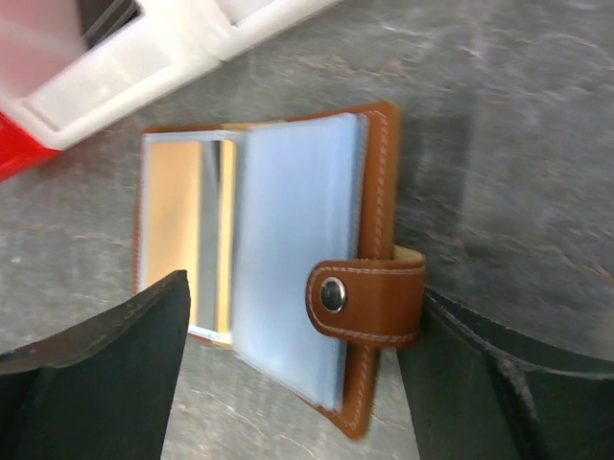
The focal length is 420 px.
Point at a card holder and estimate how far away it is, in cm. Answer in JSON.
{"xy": [317, 289], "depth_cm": 11.6}
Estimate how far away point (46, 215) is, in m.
0.283
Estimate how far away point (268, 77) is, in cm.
18.0
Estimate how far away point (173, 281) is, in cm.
12.9
